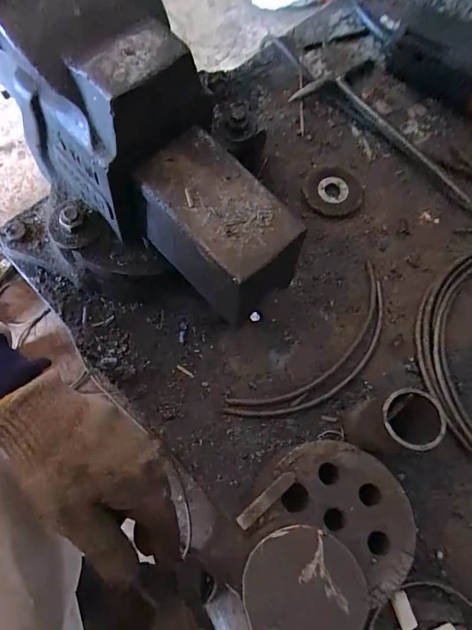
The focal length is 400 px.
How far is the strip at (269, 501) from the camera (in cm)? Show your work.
Endpoints: (239, 526), (294, 473)
Actual size ≈ 5.3 cm
Size in the image = sqrt((294 - 239)^2 + (526 - 473)^2) = 76 px
Distance from the camera = focal length * actual size / size in the image = 400 * 5.3 / 76 = 27.9 cm
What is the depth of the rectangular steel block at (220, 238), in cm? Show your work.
Endpoints: (155, 154), (281, 288)
Actual size ≈ 13.2 cm
Size in the image = sqrt((281 - 155)^2 + (288 - 154)^2) = 184 px
Distance from the camera = focal length * actual size / size in the image = 400 * 13.2 / 184 = 28.7 cm
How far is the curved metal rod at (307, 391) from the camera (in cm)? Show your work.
Endpoints: (226, 414), (375, 271)
Actual size ≈ 18.6 cm
Size in the image = sqrt((375 - 226)^2 + (414 - 271)^2) = 207 px
Distance from the camera = focal length * actual size / size in the image = 400 * 18.6 / 207 = 35.9 cm
